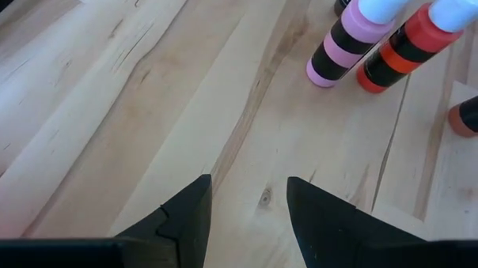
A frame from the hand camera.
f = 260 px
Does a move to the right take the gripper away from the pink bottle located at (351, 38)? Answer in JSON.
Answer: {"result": false}
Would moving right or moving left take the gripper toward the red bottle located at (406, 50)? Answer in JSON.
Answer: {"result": "right"}
